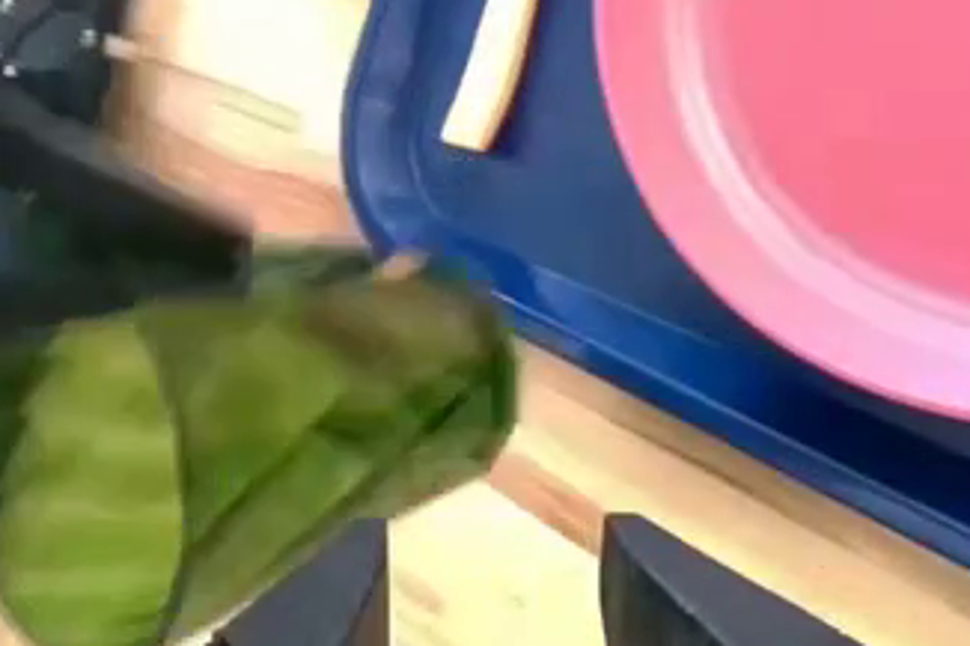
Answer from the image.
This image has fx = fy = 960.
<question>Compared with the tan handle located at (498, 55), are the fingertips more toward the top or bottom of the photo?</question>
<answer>Bottom.</answer>
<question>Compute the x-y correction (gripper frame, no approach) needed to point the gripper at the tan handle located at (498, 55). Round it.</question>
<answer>0.02m to the right; 0.05m up.</answer>
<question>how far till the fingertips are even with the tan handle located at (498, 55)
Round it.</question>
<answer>About 0.27m.</answer>
